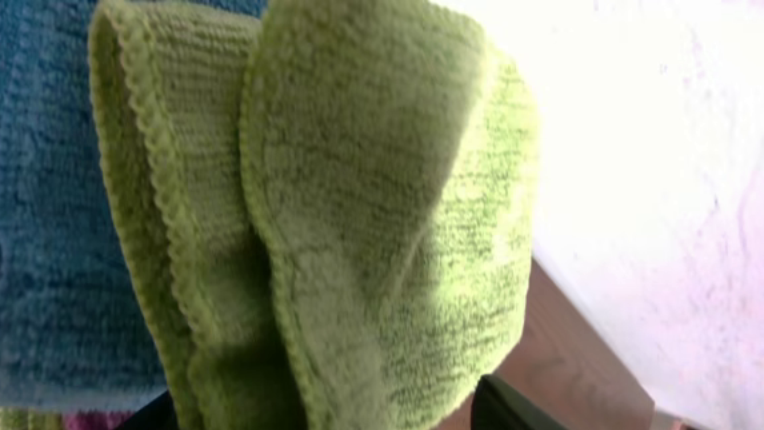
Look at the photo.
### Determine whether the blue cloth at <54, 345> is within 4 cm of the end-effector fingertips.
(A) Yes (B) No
B

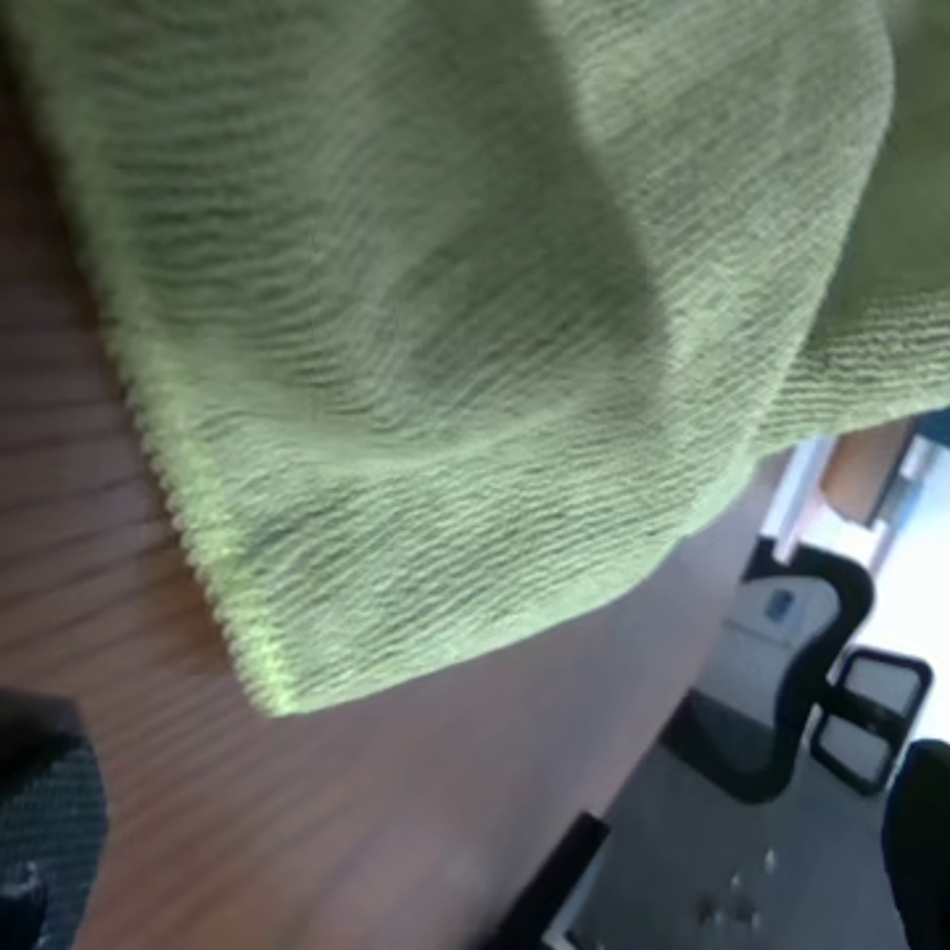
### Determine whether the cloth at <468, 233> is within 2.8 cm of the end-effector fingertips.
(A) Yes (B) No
B

